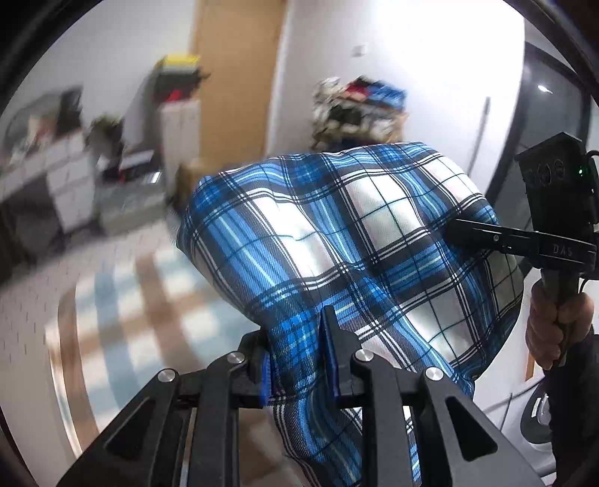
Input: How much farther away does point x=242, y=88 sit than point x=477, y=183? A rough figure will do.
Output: Approximately 608 millimetres.
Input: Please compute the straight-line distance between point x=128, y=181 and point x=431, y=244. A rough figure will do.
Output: Approximately 1384 millimetres.
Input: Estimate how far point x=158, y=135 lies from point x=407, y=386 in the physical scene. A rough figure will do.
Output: Approximately 1610 millimetres.
